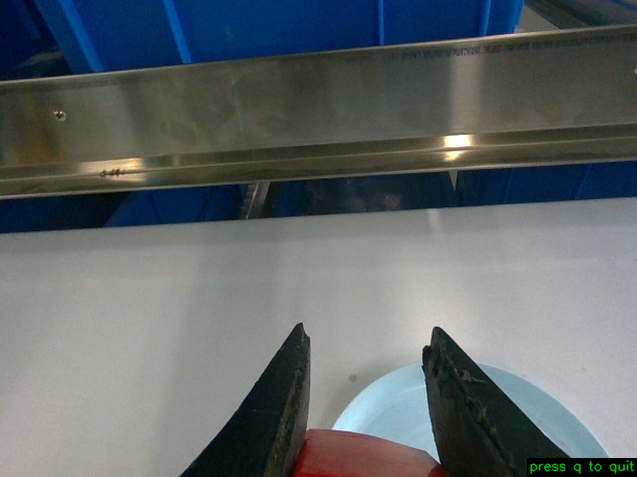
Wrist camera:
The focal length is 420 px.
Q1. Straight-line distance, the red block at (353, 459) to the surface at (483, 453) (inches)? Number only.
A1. 1.0

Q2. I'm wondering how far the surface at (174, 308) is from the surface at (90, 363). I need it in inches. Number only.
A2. 3.1

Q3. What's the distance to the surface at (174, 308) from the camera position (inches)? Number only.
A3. 14.8

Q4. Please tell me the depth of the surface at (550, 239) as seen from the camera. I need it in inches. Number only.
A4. 15.0

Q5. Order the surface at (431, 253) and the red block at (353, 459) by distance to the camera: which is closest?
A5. red block at (353, 459)

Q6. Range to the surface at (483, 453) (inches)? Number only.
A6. 2.7

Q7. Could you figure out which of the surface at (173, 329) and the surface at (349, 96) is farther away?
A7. surface at (173, 329)

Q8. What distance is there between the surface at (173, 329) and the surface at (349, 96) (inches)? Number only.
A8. 9.5

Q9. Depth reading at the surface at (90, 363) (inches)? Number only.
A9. 13.8

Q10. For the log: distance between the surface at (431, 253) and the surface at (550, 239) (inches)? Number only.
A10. 4.4

